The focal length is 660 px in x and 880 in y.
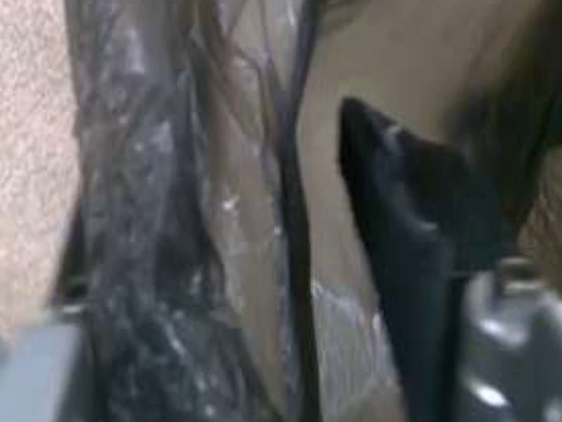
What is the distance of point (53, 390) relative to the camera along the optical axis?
0.254ft

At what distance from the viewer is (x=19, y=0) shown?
32.6 centimetres

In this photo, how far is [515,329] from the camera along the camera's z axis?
0.090m

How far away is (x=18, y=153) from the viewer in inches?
12.55

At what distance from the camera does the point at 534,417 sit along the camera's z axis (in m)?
0.089

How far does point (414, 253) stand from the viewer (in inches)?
4.02

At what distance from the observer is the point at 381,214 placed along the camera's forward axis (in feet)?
0.366

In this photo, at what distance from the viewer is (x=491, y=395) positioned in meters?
0.093

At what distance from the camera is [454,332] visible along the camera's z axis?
97mm
